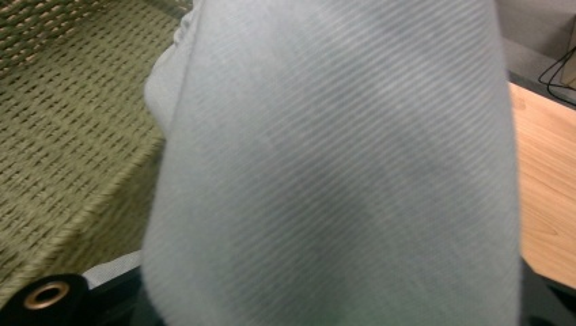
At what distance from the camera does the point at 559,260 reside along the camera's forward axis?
0.891 ft

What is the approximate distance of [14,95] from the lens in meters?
0.30

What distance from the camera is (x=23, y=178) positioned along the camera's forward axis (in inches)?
10.24

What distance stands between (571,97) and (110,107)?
166.6 cm

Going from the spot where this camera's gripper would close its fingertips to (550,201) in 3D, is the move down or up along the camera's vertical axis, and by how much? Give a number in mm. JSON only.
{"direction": "down", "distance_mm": 33}

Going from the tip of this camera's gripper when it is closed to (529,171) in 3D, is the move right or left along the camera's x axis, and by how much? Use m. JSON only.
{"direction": "right", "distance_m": 0.250}

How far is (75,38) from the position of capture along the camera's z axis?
1.122 ft

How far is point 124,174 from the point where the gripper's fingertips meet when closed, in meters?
0.10

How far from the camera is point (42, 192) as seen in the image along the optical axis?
256mm

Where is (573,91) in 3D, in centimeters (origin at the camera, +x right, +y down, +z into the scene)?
(118.2, -29.3, 121.3)

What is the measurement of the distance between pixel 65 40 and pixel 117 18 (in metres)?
0.06

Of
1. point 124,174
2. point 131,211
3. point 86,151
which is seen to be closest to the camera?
point 124,174

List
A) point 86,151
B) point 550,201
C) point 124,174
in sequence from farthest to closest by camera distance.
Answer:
point 550,201 > point 86,151 > point 124,174

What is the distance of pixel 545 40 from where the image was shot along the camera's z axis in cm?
138.2

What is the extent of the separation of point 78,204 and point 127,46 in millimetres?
194

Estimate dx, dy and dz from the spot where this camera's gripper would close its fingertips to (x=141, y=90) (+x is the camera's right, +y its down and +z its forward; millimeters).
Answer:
(-165, -84, 203)

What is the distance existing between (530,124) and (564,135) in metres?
0.04

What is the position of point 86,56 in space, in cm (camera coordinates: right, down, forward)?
(-22.7, -12.0, 33.1)

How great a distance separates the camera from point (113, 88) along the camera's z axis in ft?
1.03

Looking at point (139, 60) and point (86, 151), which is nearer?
point (86, 151)

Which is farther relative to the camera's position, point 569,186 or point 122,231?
point 569,186

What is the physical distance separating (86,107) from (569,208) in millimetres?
502

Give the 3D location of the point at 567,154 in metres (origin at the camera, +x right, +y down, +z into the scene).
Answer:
(0.314, -0.010, 0.329)

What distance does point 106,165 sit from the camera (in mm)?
273

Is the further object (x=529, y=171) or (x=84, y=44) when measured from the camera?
(x=84, y=44)

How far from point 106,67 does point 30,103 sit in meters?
0.08

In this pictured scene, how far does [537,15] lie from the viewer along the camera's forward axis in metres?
1.46
